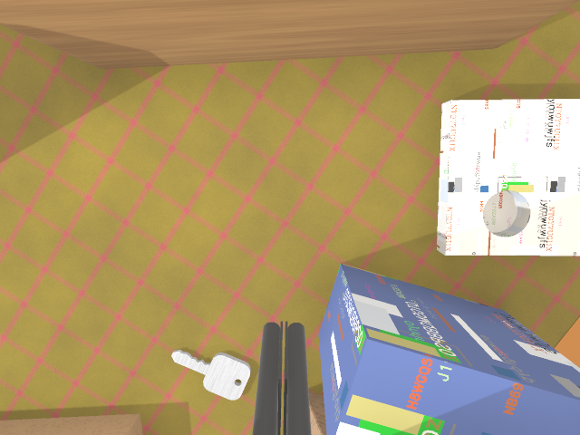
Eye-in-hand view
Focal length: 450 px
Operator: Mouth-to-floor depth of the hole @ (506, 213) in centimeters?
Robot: 1.4 cm
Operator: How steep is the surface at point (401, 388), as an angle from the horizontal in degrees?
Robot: 0°
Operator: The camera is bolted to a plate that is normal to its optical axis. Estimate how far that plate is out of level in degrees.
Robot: 8°
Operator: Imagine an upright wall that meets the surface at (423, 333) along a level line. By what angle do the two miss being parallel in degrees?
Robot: 0°
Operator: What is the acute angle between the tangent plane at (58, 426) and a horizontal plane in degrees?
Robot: 90°
